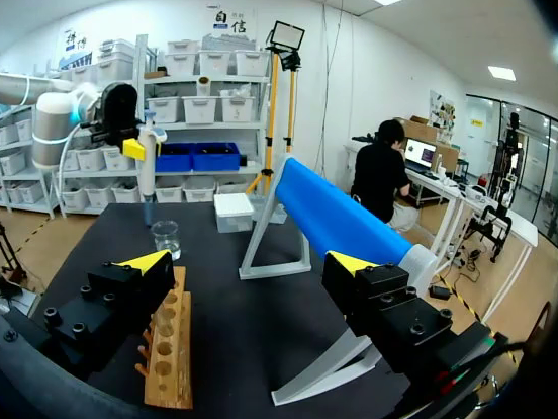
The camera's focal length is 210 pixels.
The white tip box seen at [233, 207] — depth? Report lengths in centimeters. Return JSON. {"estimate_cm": 61.2}
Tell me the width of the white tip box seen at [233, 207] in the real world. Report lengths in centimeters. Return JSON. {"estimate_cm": 10.5}
